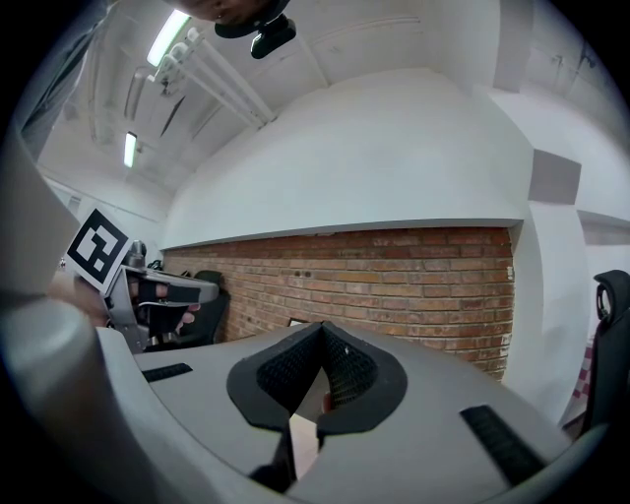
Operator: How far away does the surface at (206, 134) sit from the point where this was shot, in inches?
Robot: 62.2 in
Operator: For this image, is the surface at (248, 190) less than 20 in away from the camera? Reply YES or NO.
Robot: NO
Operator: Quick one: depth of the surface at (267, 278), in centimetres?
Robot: 94.7 cm
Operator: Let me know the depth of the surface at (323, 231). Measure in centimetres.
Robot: 75.3 cm
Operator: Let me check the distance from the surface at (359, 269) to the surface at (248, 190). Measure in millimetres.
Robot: 1030 mm
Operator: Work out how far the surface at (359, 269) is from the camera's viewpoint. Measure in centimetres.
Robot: 70.8 cm
